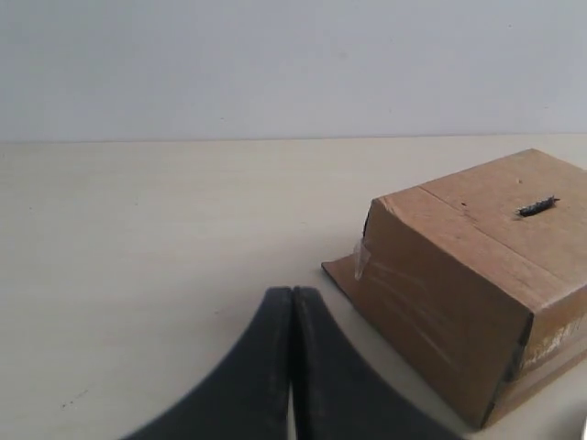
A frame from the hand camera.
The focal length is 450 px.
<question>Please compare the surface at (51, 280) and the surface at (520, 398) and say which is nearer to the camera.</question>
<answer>The surface at (520, 398).</answer>
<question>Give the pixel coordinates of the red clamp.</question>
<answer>Red clamp not found.</answer>
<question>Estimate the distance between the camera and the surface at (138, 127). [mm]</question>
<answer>659 mm.</answer>
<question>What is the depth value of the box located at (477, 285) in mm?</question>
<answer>266 mm.</answer>
